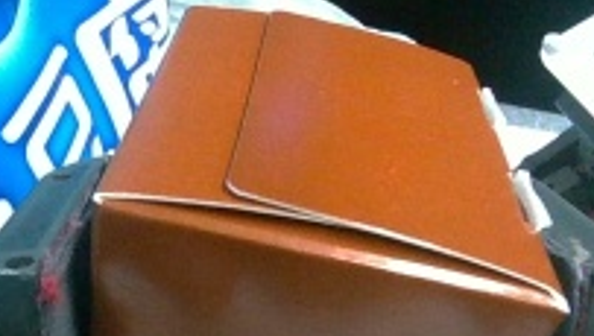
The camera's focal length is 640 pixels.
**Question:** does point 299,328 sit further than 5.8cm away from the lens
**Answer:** Yes.

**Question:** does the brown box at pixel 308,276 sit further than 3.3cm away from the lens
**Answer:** Yes.

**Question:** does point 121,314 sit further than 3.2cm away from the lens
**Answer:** Yes.

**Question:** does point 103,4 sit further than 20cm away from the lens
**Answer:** No.

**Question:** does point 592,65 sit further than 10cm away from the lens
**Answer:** Yes.

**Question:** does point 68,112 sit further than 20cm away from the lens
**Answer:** No.

